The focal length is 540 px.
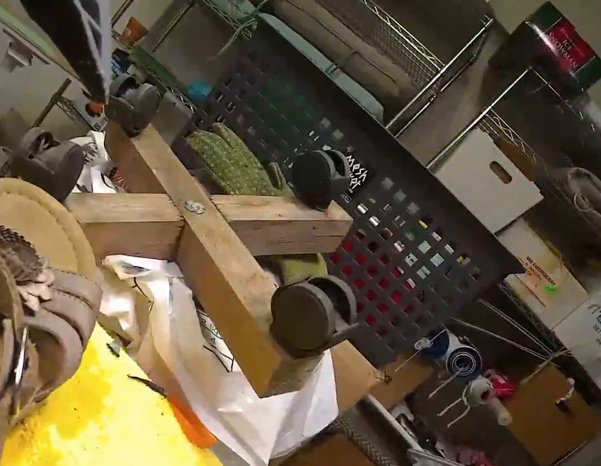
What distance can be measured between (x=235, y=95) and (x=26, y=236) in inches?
23.49

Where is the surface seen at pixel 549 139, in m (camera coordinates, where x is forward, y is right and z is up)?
(2.235, 0.960, 0.365)

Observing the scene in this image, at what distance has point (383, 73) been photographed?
227.8 centimetres

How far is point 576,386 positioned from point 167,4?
7.834 feet

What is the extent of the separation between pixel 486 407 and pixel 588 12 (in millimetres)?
1692

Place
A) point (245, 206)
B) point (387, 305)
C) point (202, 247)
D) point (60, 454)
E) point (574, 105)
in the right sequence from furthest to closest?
point (574, 105) → point (387, 305) → point (245, 206) → point (202, 247) → point (60, 454)

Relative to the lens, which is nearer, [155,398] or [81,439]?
[81,439]

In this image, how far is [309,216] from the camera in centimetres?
50.3

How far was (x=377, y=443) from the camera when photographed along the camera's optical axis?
171.6cm

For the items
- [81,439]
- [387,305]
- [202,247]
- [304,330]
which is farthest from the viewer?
[387,305]

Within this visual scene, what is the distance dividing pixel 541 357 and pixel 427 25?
1364mm

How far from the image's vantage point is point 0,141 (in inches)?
103.01

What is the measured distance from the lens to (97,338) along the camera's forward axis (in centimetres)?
33.6

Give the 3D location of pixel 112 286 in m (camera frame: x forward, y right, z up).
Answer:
(0.384, -0.136, -0.035)

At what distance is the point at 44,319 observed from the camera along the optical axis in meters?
0.21

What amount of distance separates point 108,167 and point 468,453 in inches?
78.58

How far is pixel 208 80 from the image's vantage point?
8.203 ft

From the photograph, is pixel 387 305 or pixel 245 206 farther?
pixel 387 305

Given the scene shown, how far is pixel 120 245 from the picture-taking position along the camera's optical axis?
1.268 feet

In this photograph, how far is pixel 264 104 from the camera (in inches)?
31.31

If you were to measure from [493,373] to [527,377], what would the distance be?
121mm

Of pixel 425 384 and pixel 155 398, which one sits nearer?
pixel 155 398

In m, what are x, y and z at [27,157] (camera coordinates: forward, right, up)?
(0.331, -0.173, 0.055)
